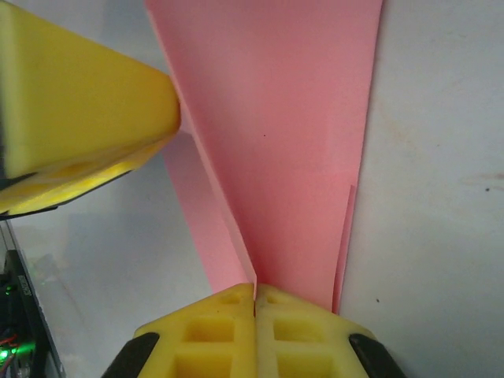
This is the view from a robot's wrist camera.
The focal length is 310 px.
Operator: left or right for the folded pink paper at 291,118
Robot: right
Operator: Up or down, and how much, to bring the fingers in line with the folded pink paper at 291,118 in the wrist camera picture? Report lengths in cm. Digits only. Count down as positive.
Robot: -4.9
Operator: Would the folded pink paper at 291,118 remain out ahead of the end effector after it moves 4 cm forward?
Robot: nope
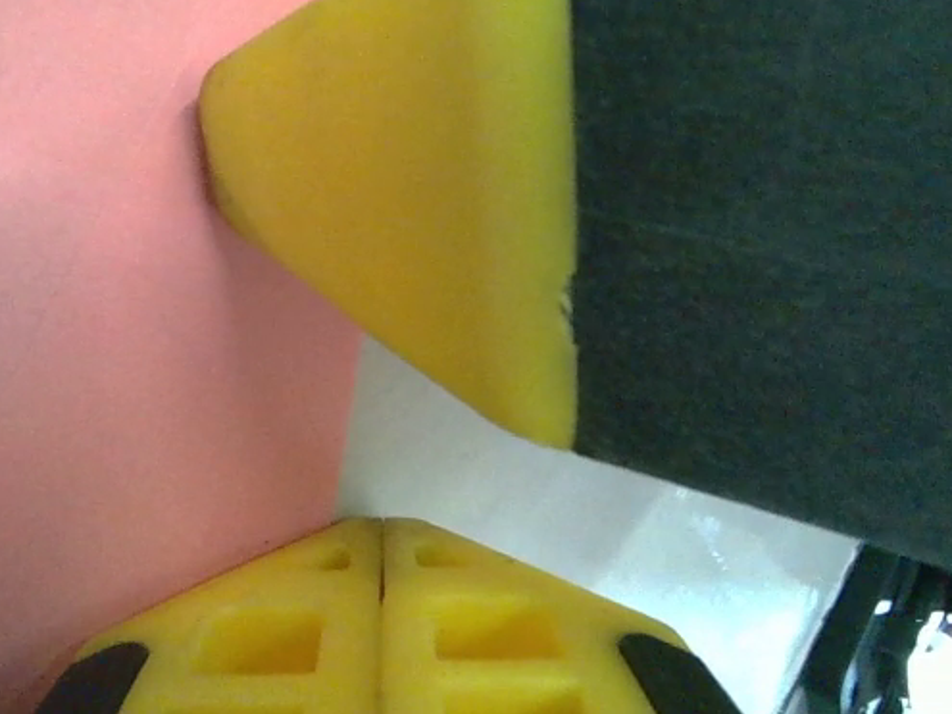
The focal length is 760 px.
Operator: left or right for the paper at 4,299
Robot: left
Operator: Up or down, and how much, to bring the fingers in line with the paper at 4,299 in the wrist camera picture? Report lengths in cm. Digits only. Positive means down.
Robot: -4.3
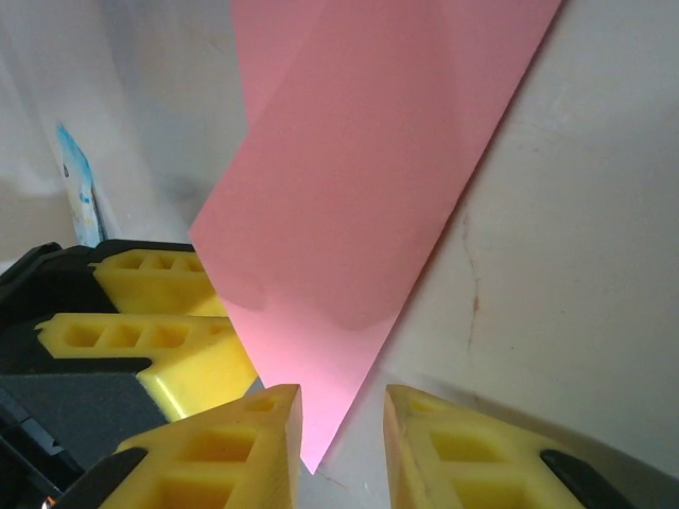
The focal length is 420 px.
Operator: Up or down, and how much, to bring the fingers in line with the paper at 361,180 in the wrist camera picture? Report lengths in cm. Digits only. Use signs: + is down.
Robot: -4.5
